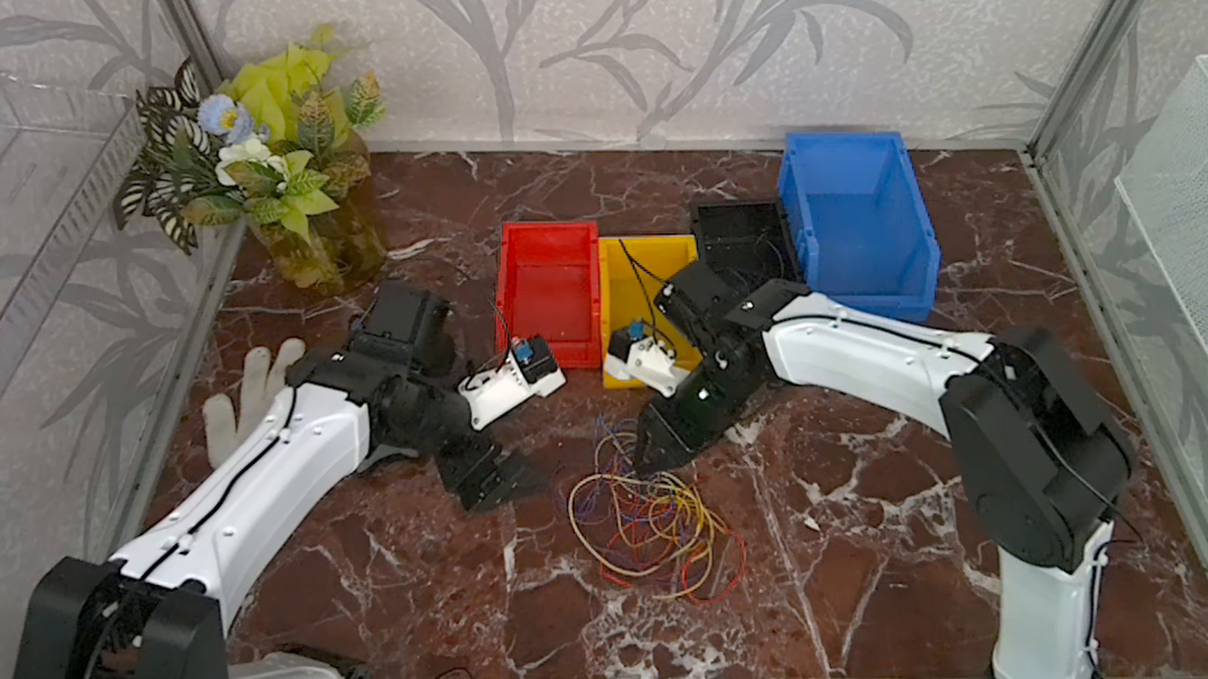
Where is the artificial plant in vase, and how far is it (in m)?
(272, 147), 0.915 m
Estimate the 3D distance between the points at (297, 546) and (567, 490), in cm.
28.5
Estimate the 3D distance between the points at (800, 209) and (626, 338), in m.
0.298
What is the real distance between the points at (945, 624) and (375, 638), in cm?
55.8
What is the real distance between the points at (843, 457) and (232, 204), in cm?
73.0
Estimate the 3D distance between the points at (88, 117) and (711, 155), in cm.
78.5
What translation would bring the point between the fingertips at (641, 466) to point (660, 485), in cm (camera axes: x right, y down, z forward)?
1.8, 1.4, -2.0
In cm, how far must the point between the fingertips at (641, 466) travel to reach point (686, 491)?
5.2
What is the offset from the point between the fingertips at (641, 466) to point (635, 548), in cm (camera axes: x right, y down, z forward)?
-0.8, 7.9, -1.8
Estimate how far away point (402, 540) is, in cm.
87.3
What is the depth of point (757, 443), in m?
0.943
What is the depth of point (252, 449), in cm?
52.9
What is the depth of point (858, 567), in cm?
85.6
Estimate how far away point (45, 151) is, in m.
0.841
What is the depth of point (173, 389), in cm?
103.6
